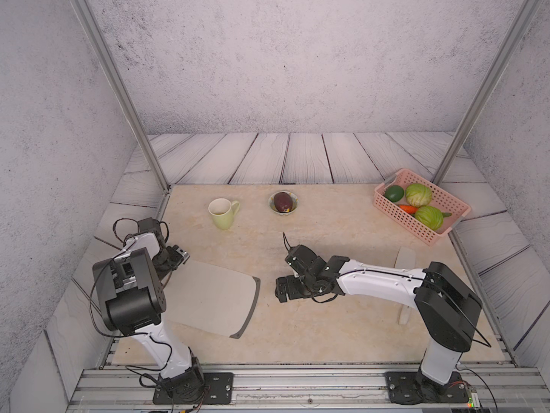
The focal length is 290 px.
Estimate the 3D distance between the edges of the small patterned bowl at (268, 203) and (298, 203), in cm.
11.6
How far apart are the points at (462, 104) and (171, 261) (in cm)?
110.2
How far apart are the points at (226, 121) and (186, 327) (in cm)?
70.6
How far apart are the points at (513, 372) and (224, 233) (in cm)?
97.2
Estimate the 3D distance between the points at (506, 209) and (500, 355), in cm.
42.2
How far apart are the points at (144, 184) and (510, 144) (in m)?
1.26
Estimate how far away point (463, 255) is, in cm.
106.0
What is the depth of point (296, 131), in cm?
107.3
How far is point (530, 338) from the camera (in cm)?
79.5
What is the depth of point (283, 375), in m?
0.78
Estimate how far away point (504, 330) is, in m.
0.89
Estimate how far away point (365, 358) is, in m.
0.80
